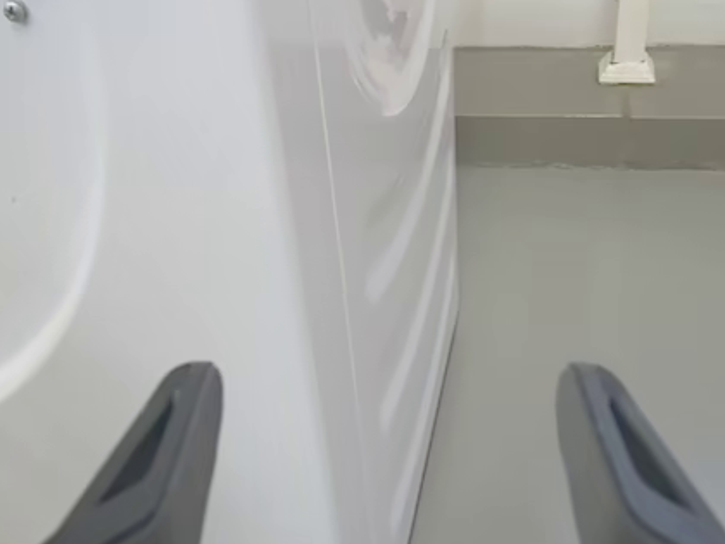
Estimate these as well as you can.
lens-to-spot at (684, 76) distance = 1.002 meters
lens-to-spot at (271, 107) distance = 0.275 meters
lens-to-spot at (240, 463) distance = 0.376 meters
lens-to-spot at (144, 460) distance = 0.082 meters
lens-to-spot at (54, 194) distance = 0.327 meters
lens-to-spot at (413, 12) distance = 0.472 meters
